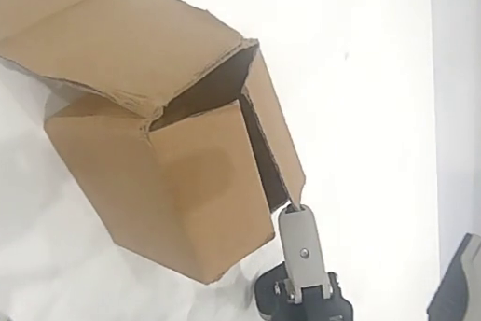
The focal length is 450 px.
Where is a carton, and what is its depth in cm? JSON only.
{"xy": [174, 135], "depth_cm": 17.1}
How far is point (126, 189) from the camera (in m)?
0.20
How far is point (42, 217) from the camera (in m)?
0.23
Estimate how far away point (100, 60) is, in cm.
17.9
